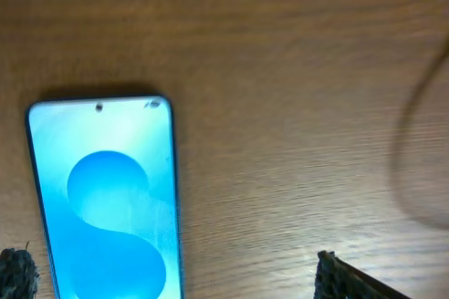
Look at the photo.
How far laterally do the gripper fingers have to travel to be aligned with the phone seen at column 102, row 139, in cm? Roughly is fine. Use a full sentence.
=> Measured sideways from the fingers, the position of the phone seen at column 102, row 139 is 4cm left.
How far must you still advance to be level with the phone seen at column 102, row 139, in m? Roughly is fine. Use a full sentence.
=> Counting only the direction the gripper points, the phone seen at column 102, row 139 is ahead of the jaw tips by 0.07m.
